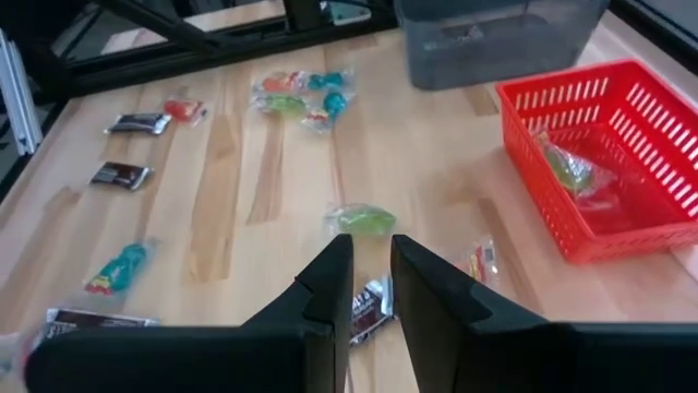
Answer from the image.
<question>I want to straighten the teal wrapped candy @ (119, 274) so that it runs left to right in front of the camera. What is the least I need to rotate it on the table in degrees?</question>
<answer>approximately 68 degrees</answer>
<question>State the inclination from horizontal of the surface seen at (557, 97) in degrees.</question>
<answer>approximately 78 degrees</answer>
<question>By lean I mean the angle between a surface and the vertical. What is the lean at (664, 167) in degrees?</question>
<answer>approximately 12 degrees</answer>
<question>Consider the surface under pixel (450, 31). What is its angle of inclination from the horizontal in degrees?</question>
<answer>approximately 86 degrees</answer>
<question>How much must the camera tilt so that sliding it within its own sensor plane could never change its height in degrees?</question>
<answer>approximately 39 degrees</answer>
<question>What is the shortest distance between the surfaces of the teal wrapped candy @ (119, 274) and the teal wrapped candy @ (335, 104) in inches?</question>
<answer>approximately 8 inches</answer>
